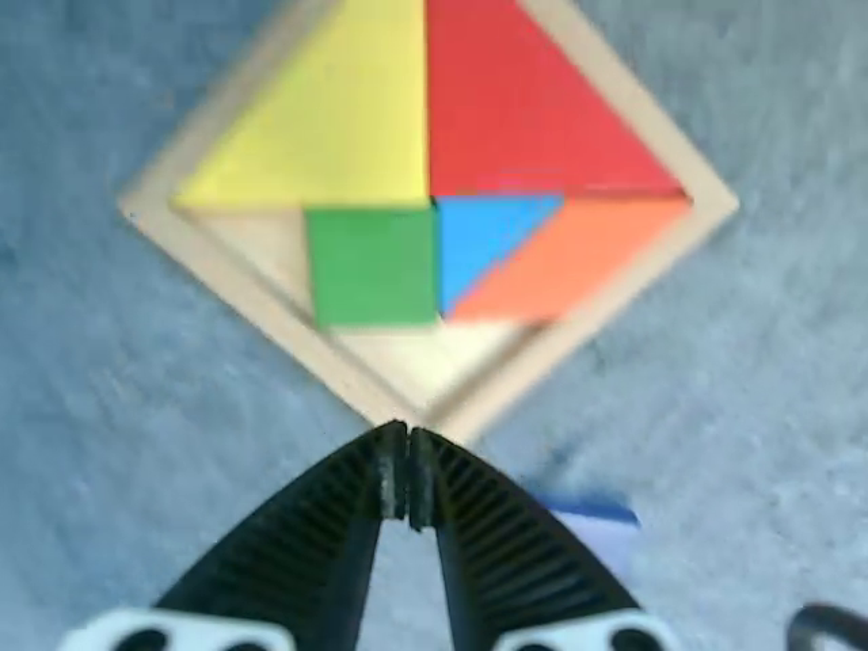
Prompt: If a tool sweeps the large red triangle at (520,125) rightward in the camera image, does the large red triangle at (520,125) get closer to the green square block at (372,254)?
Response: no

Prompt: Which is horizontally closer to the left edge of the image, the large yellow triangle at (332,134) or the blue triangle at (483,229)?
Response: the large yellow triangle

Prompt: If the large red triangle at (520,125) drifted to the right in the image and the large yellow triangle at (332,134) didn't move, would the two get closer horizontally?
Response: no

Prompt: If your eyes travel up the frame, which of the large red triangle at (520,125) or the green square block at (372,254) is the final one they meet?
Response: the large red triangle

